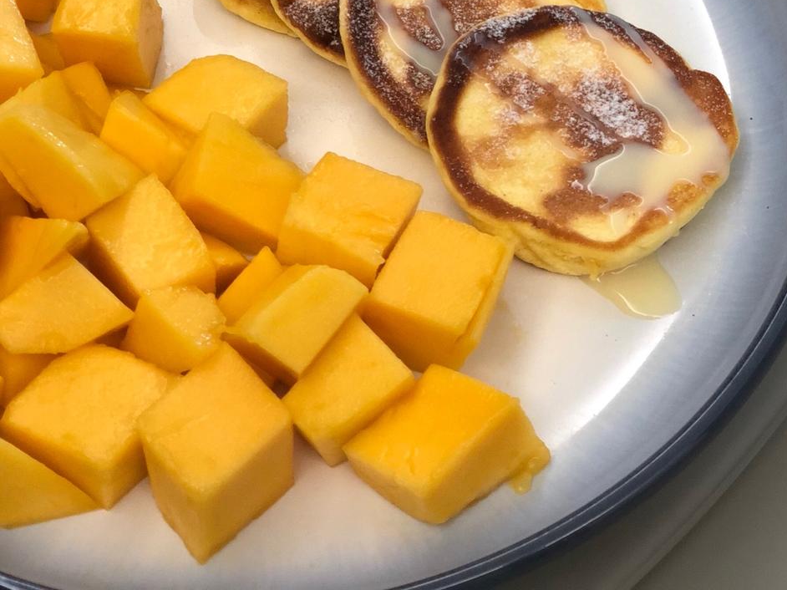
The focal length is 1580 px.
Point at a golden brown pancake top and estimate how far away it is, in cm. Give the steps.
Pixel: (565, 119)
Edge pixels: (432, 100), (735, 138)
Size in the image = √((735 - 432)² + (138 - 100)²) = 305 px
Physical size ≈ 7.4 cm
Distance = focal length × physical size / size in the image = 1580 × 7.4 / 305 = 38.3 cm
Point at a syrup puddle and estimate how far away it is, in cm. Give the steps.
Pixel: (640, 288)
Edge pixels: (584, 279), (679, 297)
Size in the image = √((679 - 584)² + (297 - 279)²) = 97 px
Physical size ≈ 2.3 cm
Distance = focal length × physical size / size in the image = 1580 × 2.3 / 97 = 37.5 cm
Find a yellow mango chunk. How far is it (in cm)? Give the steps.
Pixel: (216, 451)
Edge pixels: (202, 561), (227, 344)
Size in the image = √((227 - 202)² + (561 - 344)²) = 218 px
Physical size ≈ 4.6 cm
Distance = focal length × physical size / size in the image = 1580 × 4.6 / 218 = 33.3 cm
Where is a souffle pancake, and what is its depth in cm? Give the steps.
Pixel: (578, 136)
Edge pixels: (432, 99), (728, 174)
Size in the image = √((728 - 432)² + (174 - 99)²) = 305 px
Physical size ≈ 7.3 cm
Distance = focal length × physical size / size in the image = 1580 × 7.3 / 305 = 37.8 cm
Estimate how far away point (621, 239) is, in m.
0.37
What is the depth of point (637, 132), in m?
0.38
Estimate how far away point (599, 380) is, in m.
0.36
